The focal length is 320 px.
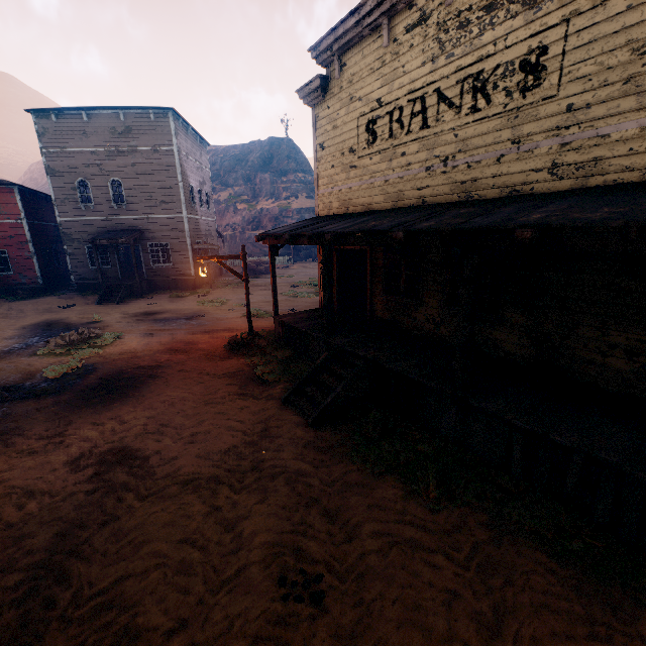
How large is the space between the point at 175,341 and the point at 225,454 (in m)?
7.52

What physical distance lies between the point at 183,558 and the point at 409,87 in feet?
31.7

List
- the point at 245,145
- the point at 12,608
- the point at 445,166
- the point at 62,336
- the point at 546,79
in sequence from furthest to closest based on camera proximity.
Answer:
1. the point at 245,145
2. the point at 62,336
3. the point at 445,166
4. the point at 546,79
5. the point at 12,608

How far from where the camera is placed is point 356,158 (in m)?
9.18

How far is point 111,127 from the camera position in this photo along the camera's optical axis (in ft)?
64.5

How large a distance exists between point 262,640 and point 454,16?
1005 cm

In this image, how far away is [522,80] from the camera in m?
5.55

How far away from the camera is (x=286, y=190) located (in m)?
50.9

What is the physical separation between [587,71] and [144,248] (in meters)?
23.2

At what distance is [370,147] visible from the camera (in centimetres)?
867

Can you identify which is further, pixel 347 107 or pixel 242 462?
pixel 347 107

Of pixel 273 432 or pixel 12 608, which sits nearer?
pixel 12 608

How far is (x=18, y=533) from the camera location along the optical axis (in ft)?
14.1

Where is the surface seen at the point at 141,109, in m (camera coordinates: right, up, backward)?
(-10.84, 12.77, -19.33)

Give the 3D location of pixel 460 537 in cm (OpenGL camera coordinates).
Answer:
(171, -267, -402)

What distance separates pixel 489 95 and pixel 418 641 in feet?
26.7

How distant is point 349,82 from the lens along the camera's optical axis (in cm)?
888

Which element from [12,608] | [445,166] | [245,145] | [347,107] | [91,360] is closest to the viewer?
[12,608]

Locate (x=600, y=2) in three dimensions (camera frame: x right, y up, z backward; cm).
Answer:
(395, 457, -460)

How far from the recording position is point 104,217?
2095 cm

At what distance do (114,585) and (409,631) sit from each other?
127 inches

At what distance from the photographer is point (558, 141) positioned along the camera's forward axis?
527 cm

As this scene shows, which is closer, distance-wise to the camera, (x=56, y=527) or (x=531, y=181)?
(x=56, y=527)
